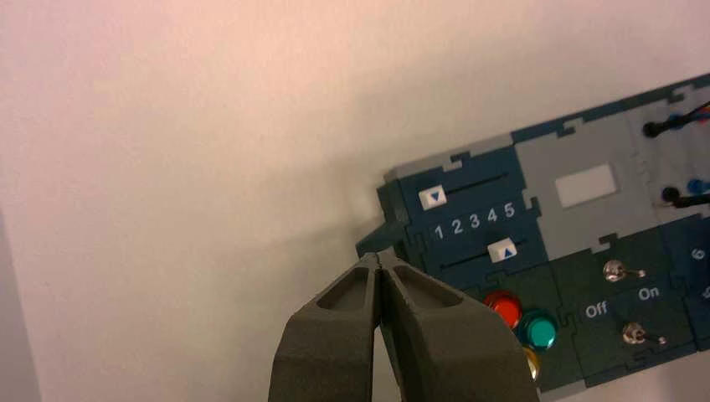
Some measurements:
Please estimate how far the can at x=294, y=247 lies from the spot at x=311, y=260. I need it in centimeters. Just the number.
Not in view

Where in the image can you see the top slider?
x=432, y=198

Camera-to-spot at x=201, y=62 range in centimeters? Just the number.
36.7

Estimate the real-world distance between the spot at x=196, y=232 and the spot at x=553, y=228. I need it in centimeters. Just the number.
32.7

